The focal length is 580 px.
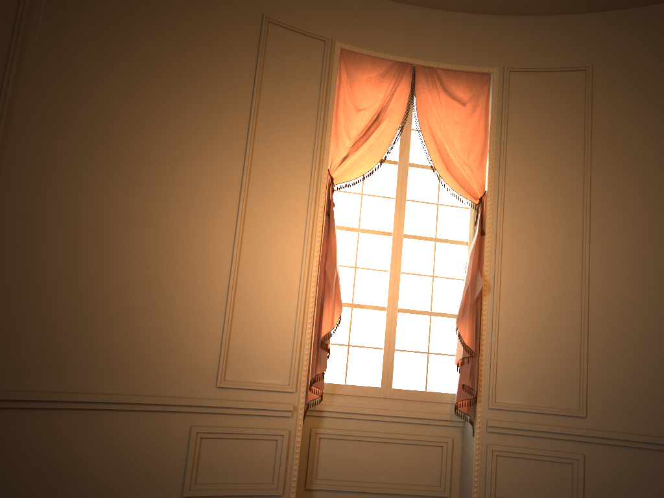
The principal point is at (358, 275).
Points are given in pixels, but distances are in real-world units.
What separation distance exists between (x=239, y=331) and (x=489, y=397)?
1933mm

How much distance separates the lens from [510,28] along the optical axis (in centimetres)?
490

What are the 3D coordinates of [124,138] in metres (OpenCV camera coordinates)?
(-1.50, -0.88, 3.68)

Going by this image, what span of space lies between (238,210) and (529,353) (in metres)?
2.43

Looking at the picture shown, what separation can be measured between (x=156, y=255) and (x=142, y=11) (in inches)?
64.1

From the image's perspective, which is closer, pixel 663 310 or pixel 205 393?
pixel 205 393

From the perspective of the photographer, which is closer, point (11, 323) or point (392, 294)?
point (11, 323)

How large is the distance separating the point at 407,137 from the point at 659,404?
283 centimetres

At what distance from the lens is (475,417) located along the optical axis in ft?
14.3

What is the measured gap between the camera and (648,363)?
4.15 meters

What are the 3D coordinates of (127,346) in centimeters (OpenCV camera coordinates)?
(-145, 45, 361)

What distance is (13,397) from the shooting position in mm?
3096

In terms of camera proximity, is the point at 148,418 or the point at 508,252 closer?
the point at 148,418

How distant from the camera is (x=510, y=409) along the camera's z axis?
14.2ft

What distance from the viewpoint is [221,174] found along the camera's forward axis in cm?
410

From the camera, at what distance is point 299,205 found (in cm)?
436

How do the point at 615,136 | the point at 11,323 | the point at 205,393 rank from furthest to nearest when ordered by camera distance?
the point at 615,136 > the point at 205,393 > the point at 11,323

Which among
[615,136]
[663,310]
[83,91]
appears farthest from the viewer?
[615,136]

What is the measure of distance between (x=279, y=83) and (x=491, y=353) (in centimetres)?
264

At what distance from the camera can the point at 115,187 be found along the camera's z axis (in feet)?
11.9

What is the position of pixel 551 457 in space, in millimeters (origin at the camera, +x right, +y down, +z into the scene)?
(1414, 1333, 4214)

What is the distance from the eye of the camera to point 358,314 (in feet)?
15.1

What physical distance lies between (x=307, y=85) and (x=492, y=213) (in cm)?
178
